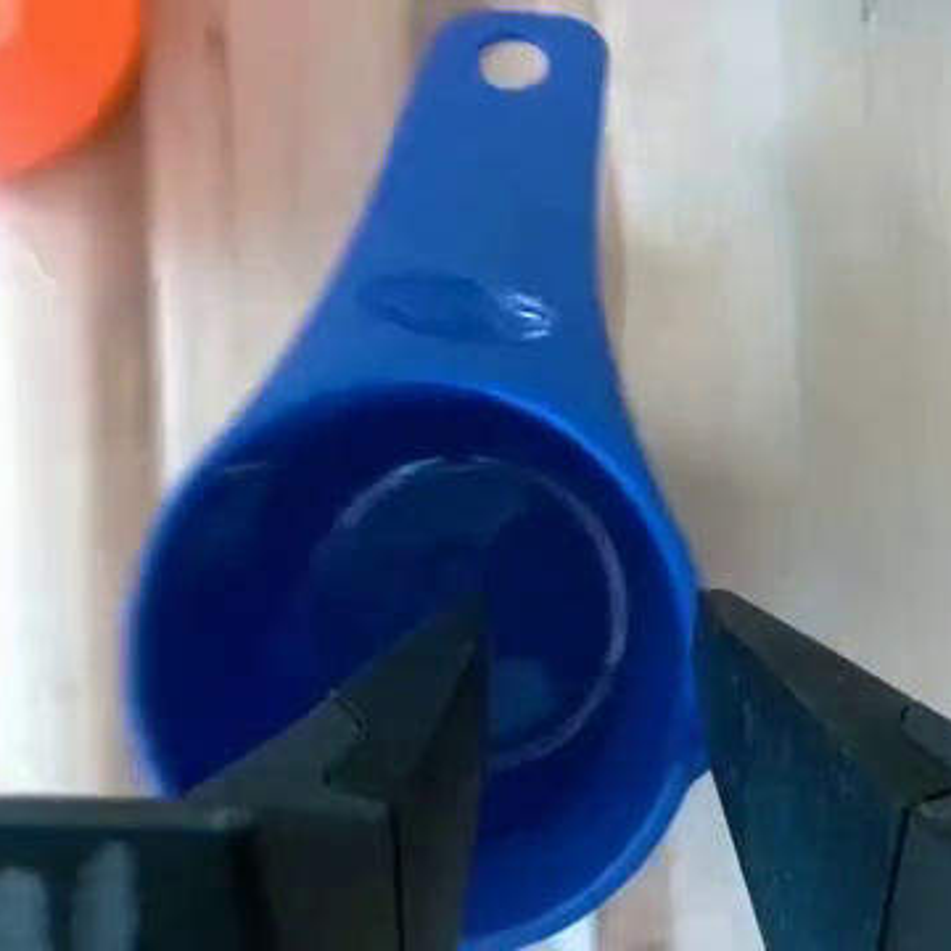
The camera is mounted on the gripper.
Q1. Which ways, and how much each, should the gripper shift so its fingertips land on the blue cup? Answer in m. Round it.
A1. 0.03 m left, 0.00 m up, 0.05 m forward

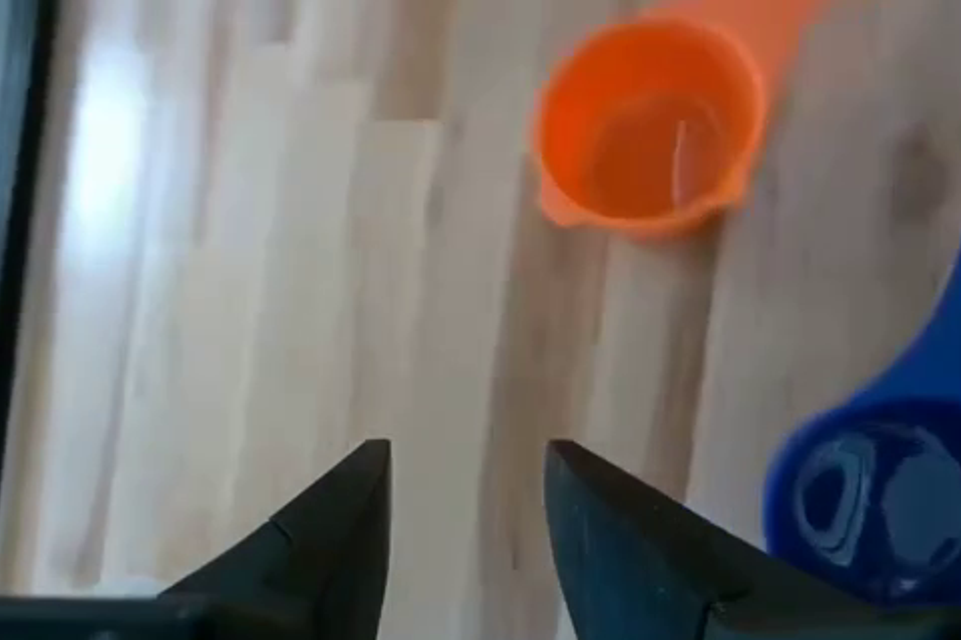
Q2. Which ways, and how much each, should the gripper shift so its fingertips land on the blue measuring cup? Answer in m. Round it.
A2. 0.17 m right, 0.07 m down, 0.11 m forward

